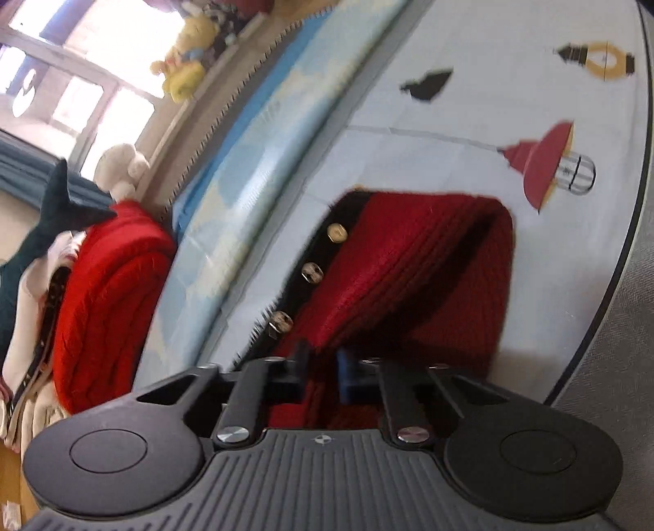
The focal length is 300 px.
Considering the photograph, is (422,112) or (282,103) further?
(282,103)

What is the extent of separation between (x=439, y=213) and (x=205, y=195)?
54.9 centimetres

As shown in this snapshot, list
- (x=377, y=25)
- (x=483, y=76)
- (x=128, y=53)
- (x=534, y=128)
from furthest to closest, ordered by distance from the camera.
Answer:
(x=128, y=53), (x=377, y=25), (x=483, y=76), (x=534, y=128)

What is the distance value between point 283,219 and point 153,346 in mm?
439

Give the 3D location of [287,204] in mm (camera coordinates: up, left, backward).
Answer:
(87, 46, -371)

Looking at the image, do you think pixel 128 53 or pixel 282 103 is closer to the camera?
pixel 282 103

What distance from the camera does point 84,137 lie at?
128.7 centimetres

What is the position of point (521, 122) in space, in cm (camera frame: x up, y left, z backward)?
(11.4, -14.8, -17.4)

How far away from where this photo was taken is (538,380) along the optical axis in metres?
0.12

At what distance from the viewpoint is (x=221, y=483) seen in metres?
0.04

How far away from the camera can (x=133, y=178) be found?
3.001ft

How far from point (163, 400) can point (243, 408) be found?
26 mm

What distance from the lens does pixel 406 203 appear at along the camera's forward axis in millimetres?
162

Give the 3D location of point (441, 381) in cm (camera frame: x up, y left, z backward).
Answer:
(-3.1, -3.4, -7.9)

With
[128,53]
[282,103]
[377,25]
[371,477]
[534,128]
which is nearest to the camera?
[371,477]

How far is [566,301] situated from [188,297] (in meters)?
0.53

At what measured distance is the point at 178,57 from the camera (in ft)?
2.71

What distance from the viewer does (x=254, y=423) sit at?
0.202 ft

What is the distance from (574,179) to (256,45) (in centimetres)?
111.1

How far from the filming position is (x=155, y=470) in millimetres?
42

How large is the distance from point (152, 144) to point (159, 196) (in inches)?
26.59

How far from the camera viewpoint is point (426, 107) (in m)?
0.25
